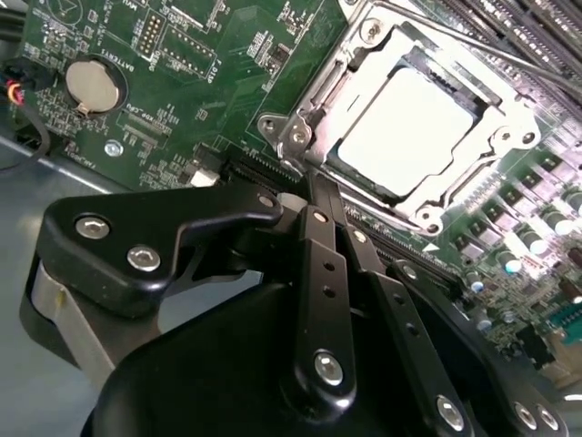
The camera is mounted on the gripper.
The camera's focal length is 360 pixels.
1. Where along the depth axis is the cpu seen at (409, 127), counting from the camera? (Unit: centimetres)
14.1 cm
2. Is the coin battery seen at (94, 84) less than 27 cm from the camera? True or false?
true
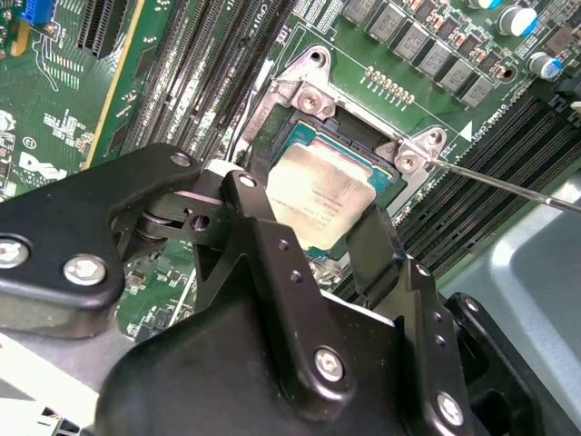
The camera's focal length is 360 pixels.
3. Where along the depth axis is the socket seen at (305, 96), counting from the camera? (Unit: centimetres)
12.8 cm
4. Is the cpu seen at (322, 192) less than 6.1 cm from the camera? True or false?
false
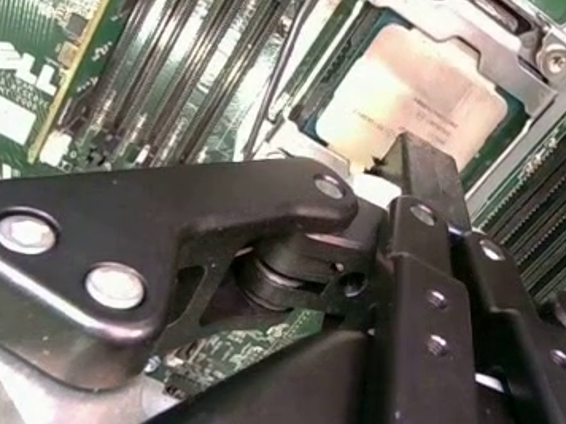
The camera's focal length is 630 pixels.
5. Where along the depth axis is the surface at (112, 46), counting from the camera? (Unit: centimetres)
17.0 cm
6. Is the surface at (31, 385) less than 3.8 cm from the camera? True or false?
false
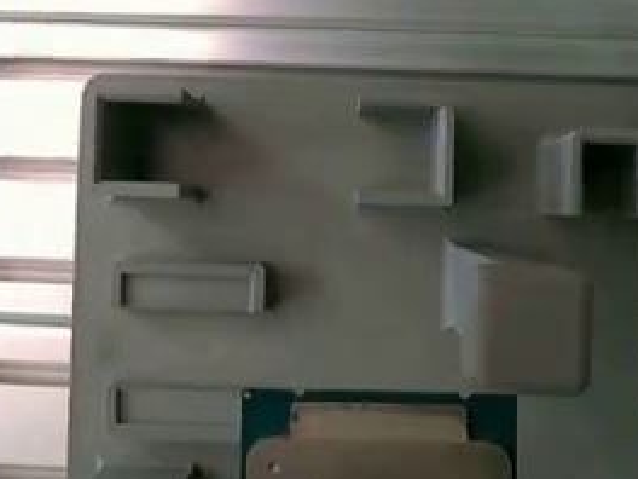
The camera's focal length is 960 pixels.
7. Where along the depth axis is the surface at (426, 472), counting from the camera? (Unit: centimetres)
15.5 cm
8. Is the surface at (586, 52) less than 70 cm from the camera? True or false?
true
